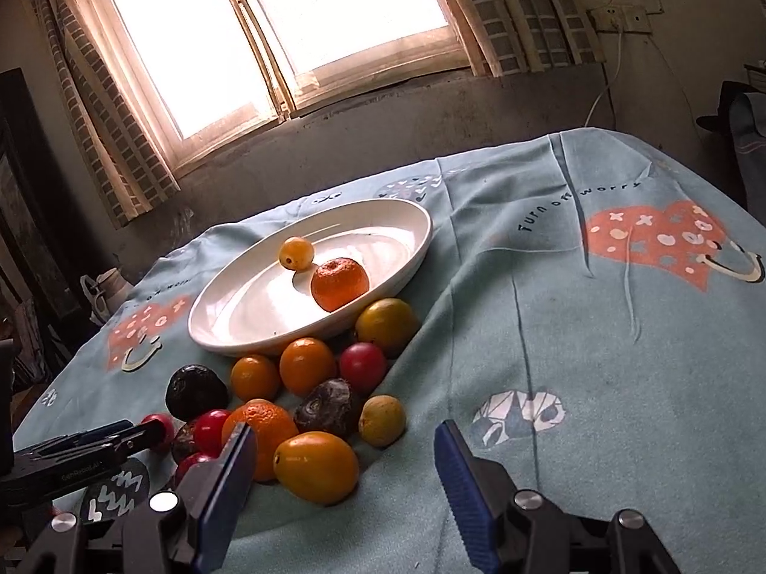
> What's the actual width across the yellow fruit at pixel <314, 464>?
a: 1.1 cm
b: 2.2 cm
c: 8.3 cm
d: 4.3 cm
d: 4.3 cm
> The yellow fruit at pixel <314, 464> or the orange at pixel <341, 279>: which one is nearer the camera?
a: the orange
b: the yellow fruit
b: the yellow fruit
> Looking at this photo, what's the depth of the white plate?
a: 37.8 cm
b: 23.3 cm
a: 37.8 cm
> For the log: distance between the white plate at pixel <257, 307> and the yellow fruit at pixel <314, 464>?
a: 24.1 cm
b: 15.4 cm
a: 24.1 cm
